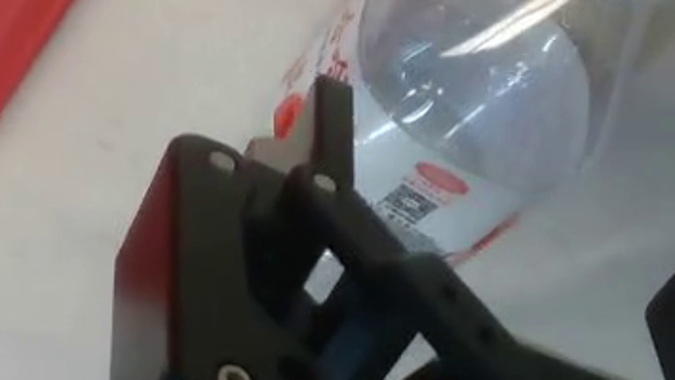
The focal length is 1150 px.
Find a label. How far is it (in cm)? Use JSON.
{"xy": [443, 209], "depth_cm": 28.1}
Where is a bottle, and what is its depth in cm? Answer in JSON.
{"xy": [487, 42], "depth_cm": 24.6}
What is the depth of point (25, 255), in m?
0.471
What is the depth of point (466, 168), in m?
0.266
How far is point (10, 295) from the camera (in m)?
0.506
